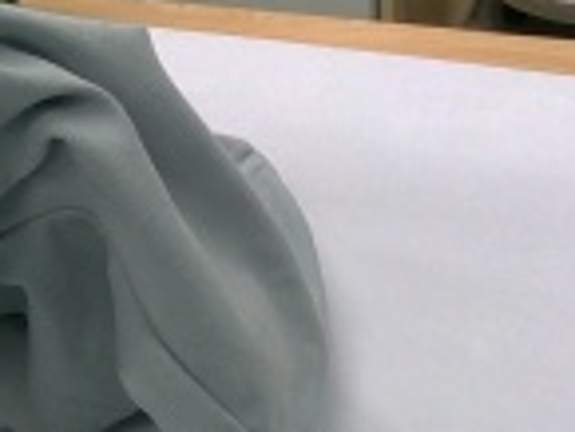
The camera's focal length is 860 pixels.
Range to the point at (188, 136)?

~0.242 m

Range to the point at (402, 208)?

~0.371 m

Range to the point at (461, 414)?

~0.274 m

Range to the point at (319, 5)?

~1.708 m

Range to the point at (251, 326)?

~0.230 m

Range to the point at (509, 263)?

~0.335 m

